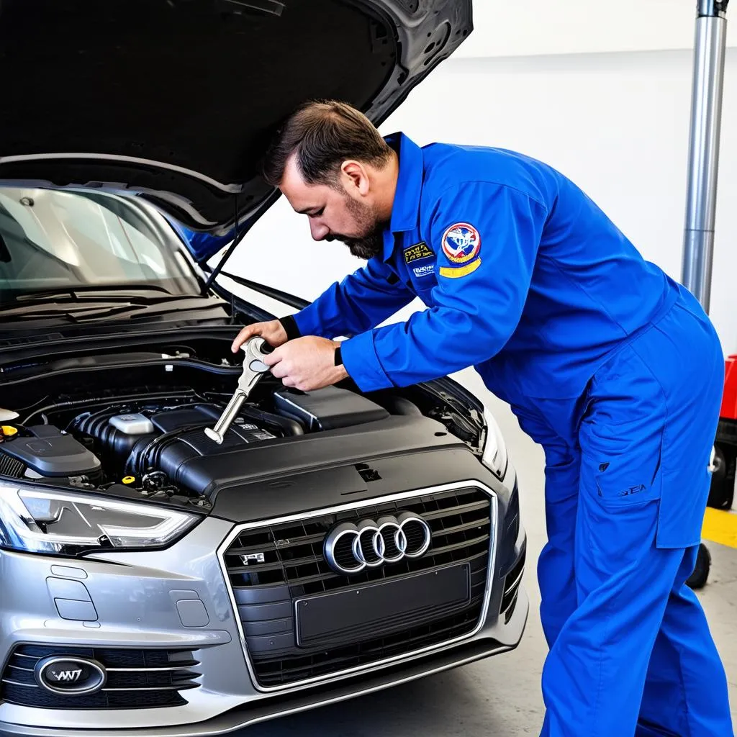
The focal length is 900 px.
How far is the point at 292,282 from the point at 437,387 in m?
5.08

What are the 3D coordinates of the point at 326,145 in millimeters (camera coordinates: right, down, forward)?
(-84, -447, 1796)

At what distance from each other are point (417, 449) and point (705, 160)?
64.0 inches

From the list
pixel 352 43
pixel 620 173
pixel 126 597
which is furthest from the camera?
pixel 620 173

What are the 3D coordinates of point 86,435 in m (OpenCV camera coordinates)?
(-0.71, 0.17, 2.28)

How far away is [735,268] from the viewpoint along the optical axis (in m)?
6.04

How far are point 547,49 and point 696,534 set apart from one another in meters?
4.98

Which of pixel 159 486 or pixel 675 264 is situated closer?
pixel 159 486

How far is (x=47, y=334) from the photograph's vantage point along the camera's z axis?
243 centimetres

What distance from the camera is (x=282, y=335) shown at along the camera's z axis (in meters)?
2.23

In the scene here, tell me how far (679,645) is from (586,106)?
16.2 feet

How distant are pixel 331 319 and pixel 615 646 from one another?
1.06m

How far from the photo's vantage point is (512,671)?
8.31ft

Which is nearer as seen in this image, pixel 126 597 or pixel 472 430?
pixel 126 597

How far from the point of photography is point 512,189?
1.71 m

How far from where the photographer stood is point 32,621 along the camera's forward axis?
1.69 meters

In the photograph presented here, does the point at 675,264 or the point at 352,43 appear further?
the point at 675,264

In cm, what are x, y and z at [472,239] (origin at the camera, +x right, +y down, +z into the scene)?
(20, -24, 170)

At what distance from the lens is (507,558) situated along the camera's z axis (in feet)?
7.01

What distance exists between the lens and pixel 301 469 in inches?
77.3

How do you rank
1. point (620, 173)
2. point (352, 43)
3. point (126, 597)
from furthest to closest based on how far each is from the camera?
point (620, 173) → point (352, 43) → point (126, 597)

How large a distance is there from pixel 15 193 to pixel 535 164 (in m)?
1.71

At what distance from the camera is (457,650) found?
2107 millimetres
